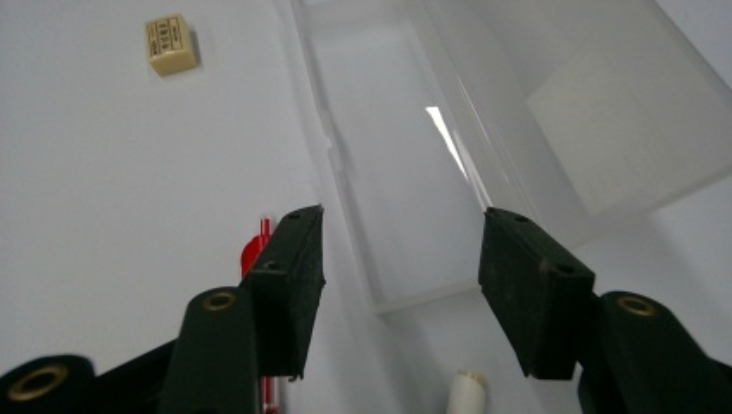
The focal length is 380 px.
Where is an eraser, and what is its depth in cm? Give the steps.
Location: (171, 56)
Endpoints: (148, 50), (190, 39)
Apparent span = sqrt((190 - 148)^2 + (50 - 39)^2) = 43 px
Physical span ≈ 2.3 cm
Depth = focal length * physical span / apparent span = 380 * 2.3 / 43 = 20.3 cm
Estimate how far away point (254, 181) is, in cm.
18.7
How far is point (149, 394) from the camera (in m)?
0.062
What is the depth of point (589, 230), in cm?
13.4
